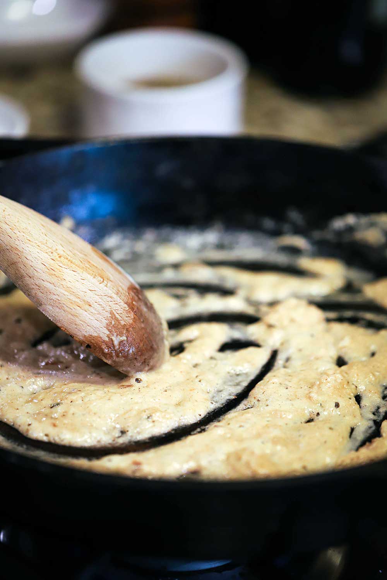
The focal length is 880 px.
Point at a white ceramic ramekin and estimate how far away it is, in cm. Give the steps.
Position in the image: (163, 103)
Edge pixels: (84, 84), (243, 83)
Apparent span = √((243 - 84)² + (84 - 83)²) = 159 px
Real span ≈ 8.7 cm
Distance = focal length · real span / apparent span = 880 · 8.7 / 159 = 48.2 cm
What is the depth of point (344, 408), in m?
0.313
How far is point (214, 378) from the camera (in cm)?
32.7
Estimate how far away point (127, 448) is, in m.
0.303
